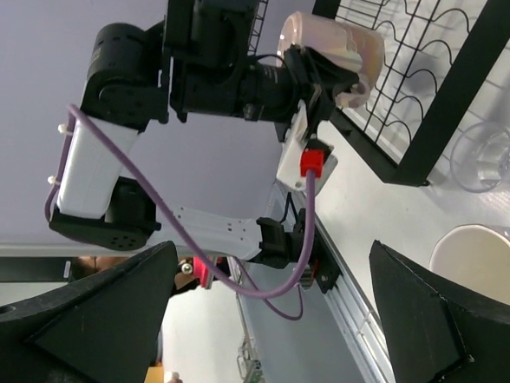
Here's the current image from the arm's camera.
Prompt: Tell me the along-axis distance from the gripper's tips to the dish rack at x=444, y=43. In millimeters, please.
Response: 351 millimeters.

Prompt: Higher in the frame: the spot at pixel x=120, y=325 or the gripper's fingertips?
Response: The gripper's fingertips.

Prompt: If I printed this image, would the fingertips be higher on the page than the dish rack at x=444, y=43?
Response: No.

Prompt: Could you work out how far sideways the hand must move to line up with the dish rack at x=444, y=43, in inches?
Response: 8 inches right.

